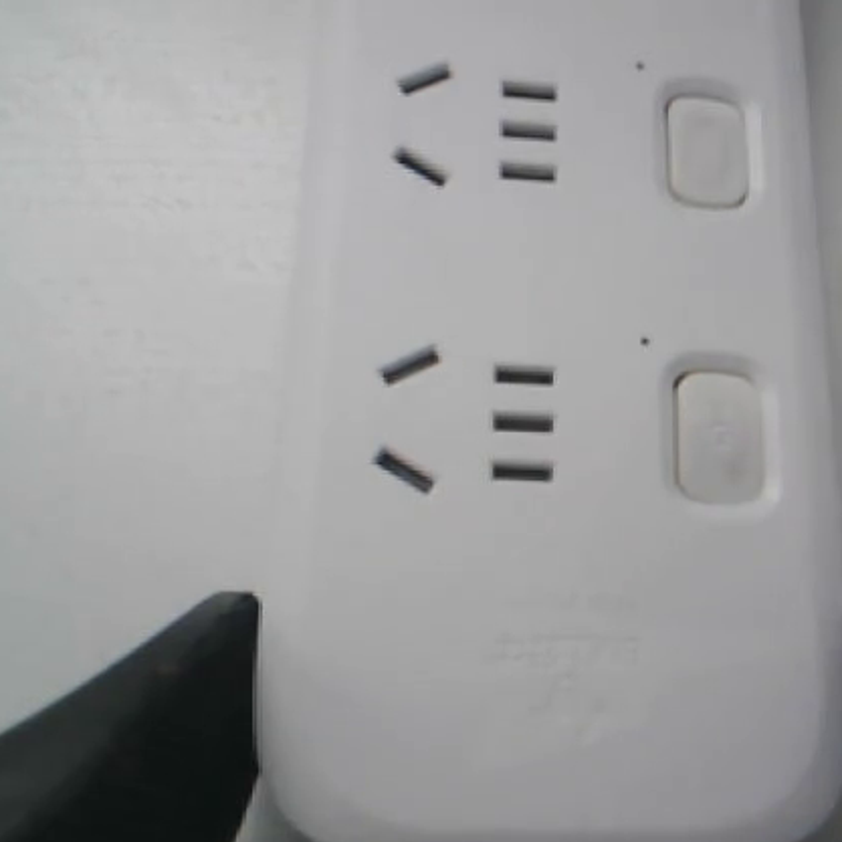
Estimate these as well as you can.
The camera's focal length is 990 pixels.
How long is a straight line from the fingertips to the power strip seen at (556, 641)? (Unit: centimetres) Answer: Distance is 1.3 cm.
